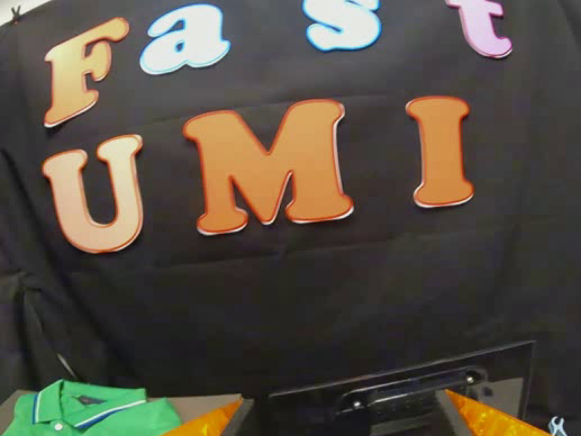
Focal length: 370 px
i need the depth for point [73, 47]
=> 89.8 cm
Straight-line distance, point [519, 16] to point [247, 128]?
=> 98.3 cm
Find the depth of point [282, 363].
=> 96.9 cm
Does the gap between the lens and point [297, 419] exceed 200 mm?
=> yes
